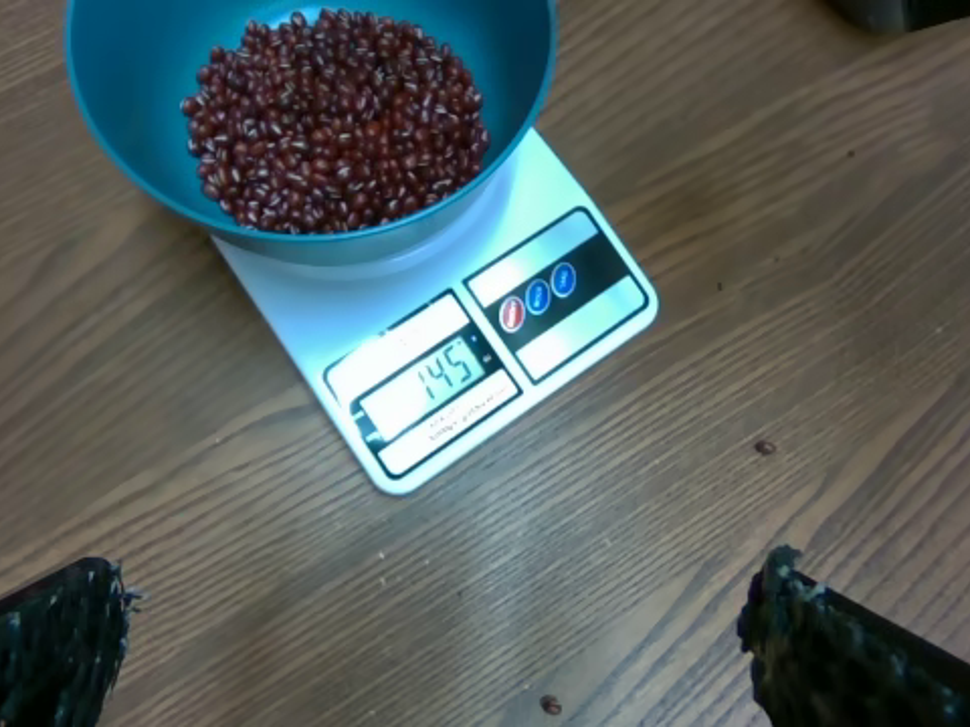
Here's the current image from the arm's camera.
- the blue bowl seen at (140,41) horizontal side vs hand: Left.
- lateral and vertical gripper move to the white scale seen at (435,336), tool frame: 0.004 metres to the left, 0.041 metres down.
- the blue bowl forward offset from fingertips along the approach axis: 0.206 metres.
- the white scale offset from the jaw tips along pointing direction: 0.190 metres.
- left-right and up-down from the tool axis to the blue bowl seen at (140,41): 0.116 metres to the left, 0.074 metres up.
